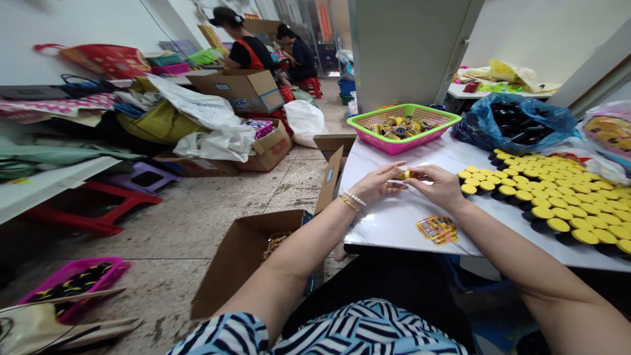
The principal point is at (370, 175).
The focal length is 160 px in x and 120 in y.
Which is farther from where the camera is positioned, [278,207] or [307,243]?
[278,207]

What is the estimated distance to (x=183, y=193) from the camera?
1415mm

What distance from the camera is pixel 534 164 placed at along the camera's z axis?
0.439 m

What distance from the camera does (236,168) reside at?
1409 mm

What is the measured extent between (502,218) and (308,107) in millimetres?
1900

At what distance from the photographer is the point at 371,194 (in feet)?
1.100

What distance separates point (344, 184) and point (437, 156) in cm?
32.8

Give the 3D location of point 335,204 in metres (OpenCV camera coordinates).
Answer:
(-0.069, 0.075, 0.314)

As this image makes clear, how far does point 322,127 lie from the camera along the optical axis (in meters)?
1.629

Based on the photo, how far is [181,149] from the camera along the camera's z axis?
4.021 ft

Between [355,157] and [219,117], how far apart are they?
135.6 cm

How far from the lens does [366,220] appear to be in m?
0.354

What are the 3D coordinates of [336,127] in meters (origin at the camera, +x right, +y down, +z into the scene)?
(-0.427, -0.811, 2.022)

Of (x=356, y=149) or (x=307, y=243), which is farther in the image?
(x=356, y=149)

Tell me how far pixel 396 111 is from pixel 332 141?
50.0 cm

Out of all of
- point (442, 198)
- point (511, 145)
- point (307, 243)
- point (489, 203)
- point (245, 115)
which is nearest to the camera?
point (307, 243)

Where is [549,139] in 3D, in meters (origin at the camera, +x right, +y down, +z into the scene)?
(0.515, -0.141, 0.458)

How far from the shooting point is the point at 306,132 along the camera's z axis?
1539 millimetres

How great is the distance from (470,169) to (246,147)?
1.412 metres

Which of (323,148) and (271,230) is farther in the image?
(323,148)

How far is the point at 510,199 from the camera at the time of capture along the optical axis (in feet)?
1.296

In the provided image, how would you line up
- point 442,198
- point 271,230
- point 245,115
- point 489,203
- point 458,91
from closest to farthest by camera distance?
point 442,198
point 489,203
point 271,230
point 458,91
point 245,115

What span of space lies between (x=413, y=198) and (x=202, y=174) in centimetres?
197.2
